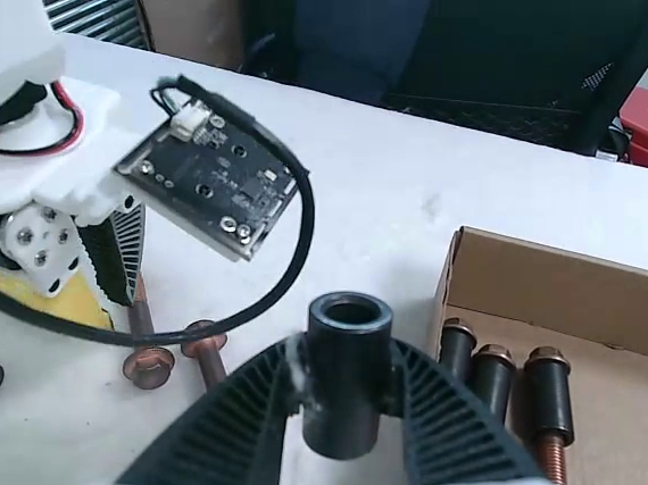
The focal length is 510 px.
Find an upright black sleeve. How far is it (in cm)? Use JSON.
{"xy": [349, 334], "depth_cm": 11.1}
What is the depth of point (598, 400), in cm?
23.6
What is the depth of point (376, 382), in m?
0.119
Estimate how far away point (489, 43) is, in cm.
50.5
